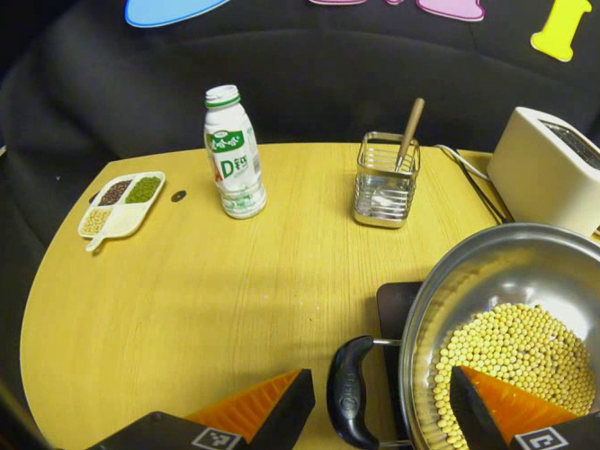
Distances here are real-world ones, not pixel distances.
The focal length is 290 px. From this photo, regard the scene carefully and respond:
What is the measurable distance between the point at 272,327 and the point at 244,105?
1.644ft

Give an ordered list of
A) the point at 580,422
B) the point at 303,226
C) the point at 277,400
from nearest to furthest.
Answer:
the point at 580,422, the point at 277,400, the point at 303,226

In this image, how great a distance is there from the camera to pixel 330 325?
0.900 feet

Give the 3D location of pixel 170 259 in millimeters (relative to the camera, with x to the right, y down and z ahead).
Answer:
(-182, 49, 368)

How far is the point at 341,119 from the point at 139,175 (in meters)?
0.441

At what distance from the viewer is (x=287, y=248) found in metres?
0.361

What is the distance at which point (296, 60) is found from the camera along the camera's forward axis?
0.491m

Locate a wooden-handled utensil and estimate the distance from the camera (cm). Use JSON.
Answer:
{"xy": [408, 130], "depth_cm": 34.6}

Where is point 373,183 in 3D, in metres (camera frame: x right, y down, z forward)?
(0.092, -0.061, 0.355)

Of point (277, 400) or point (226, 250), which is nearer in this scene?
point (277, 400)

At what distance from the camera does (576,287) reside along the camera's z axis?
0.180 meters

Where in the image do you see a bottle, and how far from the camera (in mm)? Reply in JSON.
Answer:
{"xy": [234, 153], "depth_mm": 333}

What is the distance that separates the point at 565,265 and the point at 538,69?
23.89 inches

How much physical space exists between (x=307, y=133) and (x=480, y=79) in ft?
1.375

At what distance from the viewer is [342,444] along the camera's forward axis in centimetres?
17.8

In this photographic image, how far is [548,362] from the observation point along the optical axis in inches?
6.27

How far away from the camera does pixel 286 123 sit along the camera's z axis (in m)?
0.602

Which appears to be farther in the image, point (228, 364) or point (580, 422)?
point (228, 364)

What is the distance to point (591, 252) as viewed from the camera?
0.162 metres

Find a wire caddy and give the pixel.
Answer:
(386,192)
